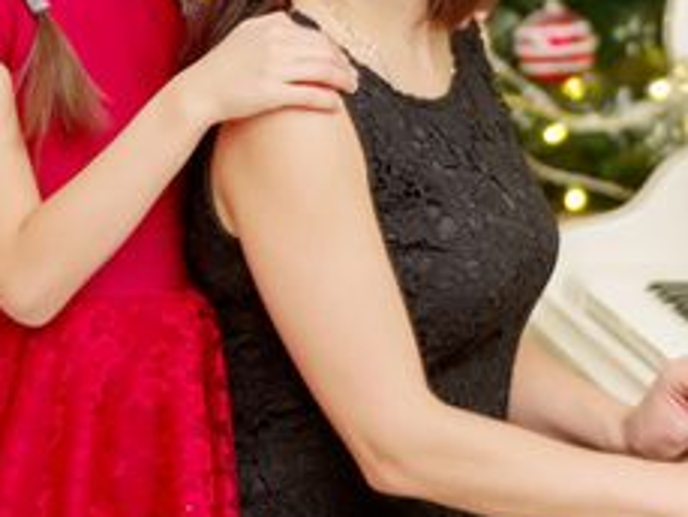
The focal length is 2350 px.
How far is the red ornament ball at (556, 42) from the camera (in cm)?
418.8
